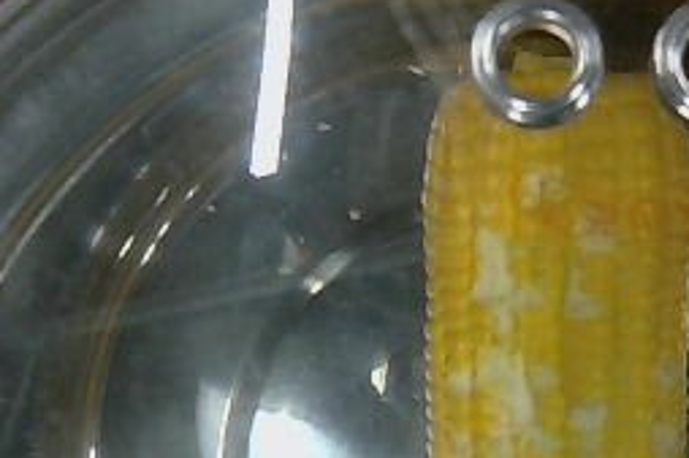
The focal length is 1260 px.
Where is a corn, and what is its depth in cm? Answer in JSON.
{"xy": [562, 229], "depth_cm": 21.3}
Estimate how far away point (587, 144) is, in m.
0.210
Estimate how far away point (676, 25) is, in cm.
19.4
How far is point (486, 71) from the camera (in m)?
0.197
